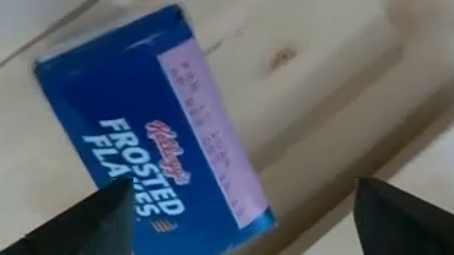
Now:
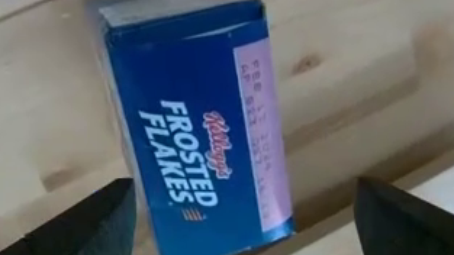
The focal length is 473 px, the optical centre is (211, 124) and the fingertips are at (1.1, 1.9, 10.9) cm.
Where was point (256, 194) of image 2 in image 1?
[222, 193]
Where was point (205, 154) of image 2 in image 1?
[158, 164]
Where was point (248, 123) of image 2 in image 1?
[194, 125]
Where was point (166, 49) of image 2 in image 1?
[93, 71]
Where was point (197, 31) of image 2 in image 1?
[120, 47]
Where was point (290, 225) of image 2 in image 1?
[271, 217]
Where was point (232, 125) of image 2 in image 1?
[178, 130]
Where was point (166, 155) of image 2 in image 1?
[120, 173]
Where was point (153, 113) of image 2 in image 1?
[96, 135]
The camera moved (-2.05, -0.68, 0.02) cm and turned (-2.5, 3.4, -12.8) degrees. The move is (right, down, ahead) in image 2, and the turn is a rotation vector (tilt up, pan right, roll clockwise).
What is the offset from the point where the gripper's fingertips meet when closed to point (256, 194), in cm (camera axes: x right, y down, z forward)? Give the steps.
In image 1: (222, 193)
Lens distortion: small
Without the rotation = (222, 193) rotated by (2.5, -3.4, 12.8) degrees = (181, 170)
Parallax in x = 181 - 256 = -75 px
Pixels from centre = 181 - 211 = -30 px
Depth = (focal length × move right - pixels from centre × move ahead) / parallax = (473 × (-2.05) - (-30) × 0.02) / (-75) = (-969.65 - (-0.6)) / (-75) = -969.05 / (-75) = 12.9 cm
Right of the camera = (x - centre x) × depth / focal length = (256 - 211) × 12.9 / 473 = 1.2 cm
Down from the camera = (y - centre y) × depth / focal length = (194 - 124) × 12.9 / 473 = 1.9 cm
From the fingertips = (right, down, depth) - fingertips = (1.2, 1.9, 12.9) - (1.1, 1.9, 10.9) = (0.1, 0.0, 2.0) cm
If I closed now, would that point be between the fingertips? no
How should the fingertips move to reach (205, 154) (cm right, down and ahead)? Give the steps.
In image 1: (158, 164)
Lens distortion: small
Without the rotation = (158, 164) rotated by (2.5, -3.4, 12.8) degrees = (124, 128)
Parallax in x = 124 - 205 = -81 px
Pixels from centre = 124 - 211 = -87 px
Depth = (focal length × move right - pixels from centre × move ahead) / parallax = (473 × (-2.05) - (-87) × 0.02) / (-81) = (-969.65 - (-1.74)) / (-81) = -967.91 / (-81) = 11.9 cm
Right of the camera = (x - centre x) × depth / focal length = (205 - 211) × 11.9 / 473 = -0.2 cm
Down from the camera = (y - centre y) × depth / focal length = (154 - 124) × 11.9 / 473 = 0.8 cm
From the fingertips = (right, down, depth) - fingertips = (-0.2, 0.8, 11.9) - (1.1, 1.9, 10.9) = (-1.3, -1.1, 1.0) cm
If I closed now, would that point be between the fingertips? maybe
